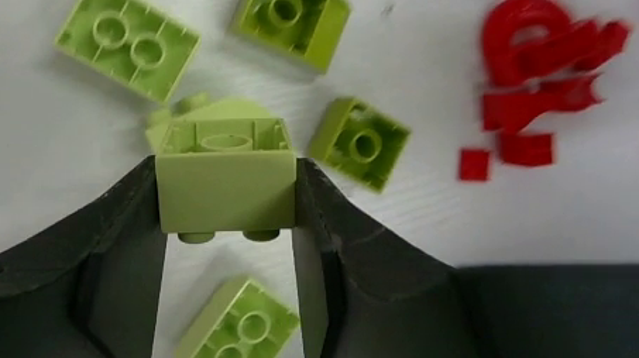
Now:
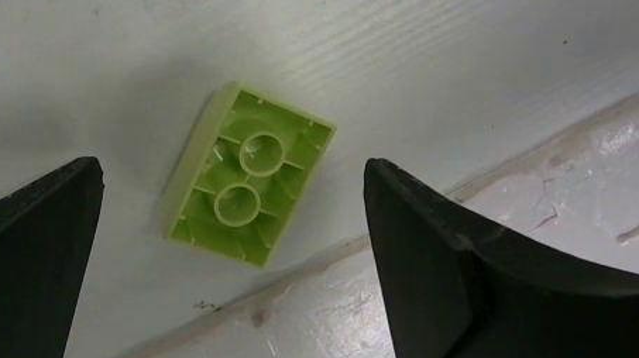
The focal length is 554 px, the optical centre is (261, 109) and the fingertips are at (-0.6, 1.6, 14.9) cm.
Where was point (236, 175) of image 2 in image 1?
[232, 339]
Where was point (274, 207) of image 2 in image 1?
out of view
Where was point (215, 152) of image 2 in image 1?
[222, 320]
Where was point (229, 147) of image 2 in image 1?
[230, 319]
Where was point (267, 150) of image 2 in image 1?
[255, 326]
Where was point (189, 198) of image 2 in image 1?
[200, 348]
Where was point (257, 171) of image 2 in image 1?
[247, 338]
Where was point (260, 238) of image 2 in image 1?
out of view
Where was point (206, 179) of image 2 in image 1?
[213, 338]
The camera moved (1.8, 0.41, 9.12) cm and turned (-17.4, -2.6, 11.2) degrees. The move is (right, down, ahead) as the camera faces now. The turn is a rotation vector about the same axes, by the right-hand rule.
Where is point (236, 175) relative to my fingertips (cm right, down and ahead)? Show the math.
Same point in image 1: (232, 339)
Lens distortion: small
Corrected for the turn = (232, 339) rotated by (17.4, 2.6, -11.2) degrees = (285, 159)
Parallax in x = 285 − 236 = 49 px
Pixels from centre = 285 − 261 = 24 px
Depth = (focal length × move right − pixels from centre × move ahead) ÷ parallax = (554 × 1.8 − 24 × 9.12) ÷ 49 = (997.2 − 218.88) ÷ 49 = 778.32 ÷ 49 = 15.9 cm
Right of the camera = (x − centre x) × depth ÷ focal length = (236 − 261) × 15.9 ÷ 554 = -0.7 cm
Down from the camera = (y − centre y) × depth ÷ focal length = (175 − 109) × 15.9 ÷ 554 = 1.9 cm
Offset = (right, down, depth) − fingertips = (-0.7, 1.9, 15.9) − (-0.6, 1.6, 14.9) = (-0.1, 0.3, 1.0) cm
If I closed now, would that point be between the fingertips? yes
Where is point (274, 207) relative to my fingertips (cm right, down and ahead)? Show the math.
Same point in image 1: out of view, so can't triangulate
Depth by eye ≈ 16.2 cm
Right of the camera = (x − centre x) × depth ÷ focal length = (274 − 261) × 16.2 ÷ 554 = 0.4 cm
Down from the camera = (y − centre y) × depth ÷ focal length = (207 − 109) × 16.2 ÷ 554 = 2.9 cm
Offset = (right, down, depth) − fingertips = (0.4, 2.9, 16.2) − (-0.6, 1.6, 14.9) = (1.0, 1.3, 1.3) cm
If I closed now, would that point be between the fingertips? maybe
